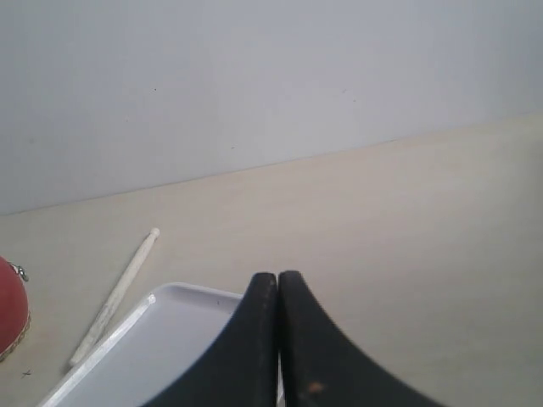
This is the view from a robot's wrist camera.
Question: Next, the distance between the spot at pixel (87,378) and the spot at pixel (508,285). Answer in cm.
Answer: Somewhere around 37.8 cm.

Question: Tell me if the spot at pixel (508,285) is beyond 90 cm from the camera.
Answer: No

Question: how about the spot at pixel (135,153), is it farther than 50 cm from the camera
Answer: Yes

